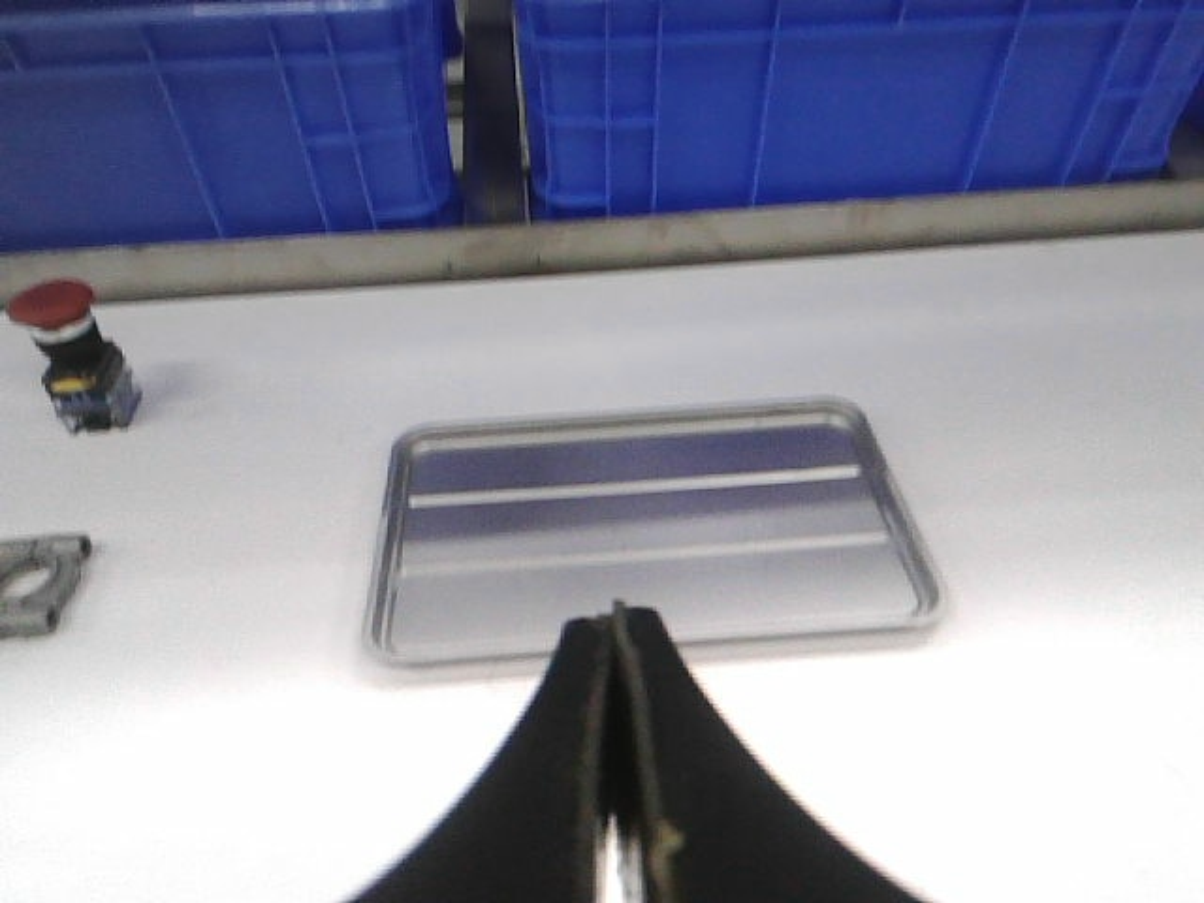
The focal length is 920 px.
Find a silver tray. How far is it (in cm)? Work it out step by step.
Position in the image: (745, 522)
Opposite edges: (378, 549), (905, 511)
Span in pixels = sqrt((905 - 378)**2 + (549 - 511)**2) = 528 px
Real span ~ 23.7 cm
Depth = focal length * real span / span in pixels = 920 * 23.7 / 528 = 41.3 cm
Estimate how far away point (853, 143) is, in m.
0.565
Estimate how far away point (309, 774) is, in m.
0.338
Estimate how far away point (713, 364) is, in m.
0.517
